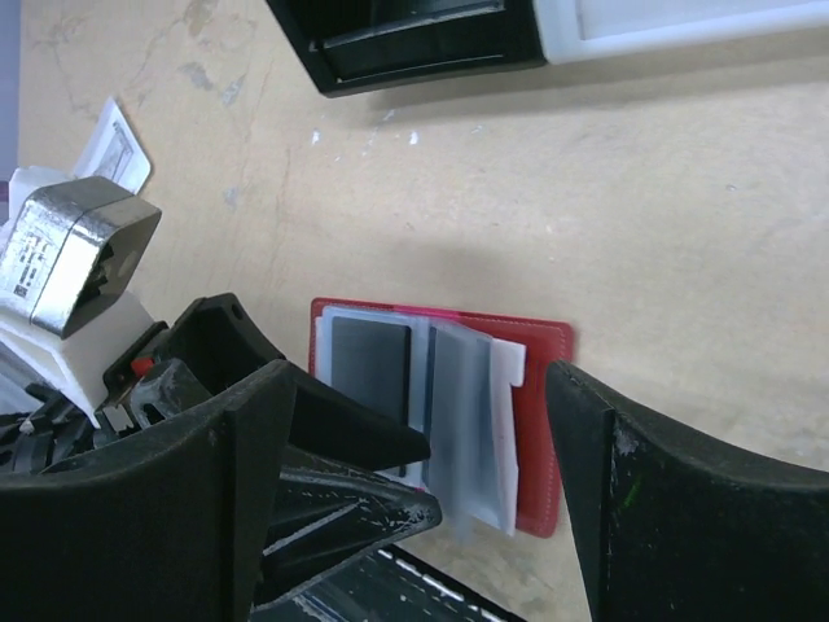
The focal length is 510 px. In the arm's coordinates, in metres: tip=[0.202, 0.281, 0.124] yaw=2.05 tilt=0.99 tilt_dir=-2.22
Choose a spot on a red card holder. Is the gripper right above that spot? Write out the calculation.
Red card holder: at (548, 340)
Spot straight below the gripper: (545, 344)
Error right in the picture ≈ 0.001 m
Error up in the picture ≈ 0.003 m
Picture right, in the arm's axes = (cos(yaw), sin(yaw)) = (cos(2.05), sin(2.05)) = (-0.461, 0.887)
Picture up, in the arm's axes = (-sin(yaw), cos(yaw)) = (-0.887, -0.461)
Move = error right * picture right + error up * picture up = 0.001 * (-0.461, 0.887) + 0.003 * (-0.887, -0.461) = (-0.003, 0.000) m
Goal = tip + move = (0.202, 0.281) + (-0.003, 0.000) = (0.199, 0.281) m
Length of the move = sqrt((-0.003)^2 + 0.000^2) = 0.003 m
Lined up (within 0.02 m)? 0.003 < 0.02, so yes
